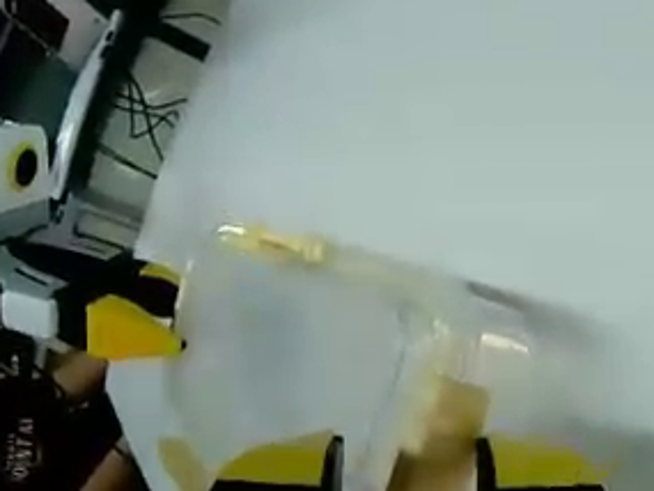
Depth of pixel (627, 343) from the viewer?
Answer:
Roughly 13.9 cm from the viewpoint.
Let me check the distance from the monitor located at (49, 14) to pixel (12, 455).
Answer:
They're about 79.8 cm apart.
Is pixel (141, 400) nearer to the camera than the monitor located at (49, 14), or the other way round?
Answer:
It looks like pixel (141, 400) is nearer.
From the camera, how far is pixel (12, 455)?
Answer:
Roughly 75.0 cm from the viewpoint.
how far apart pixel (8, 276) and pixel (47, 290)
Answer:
Close to 3.2 cm.
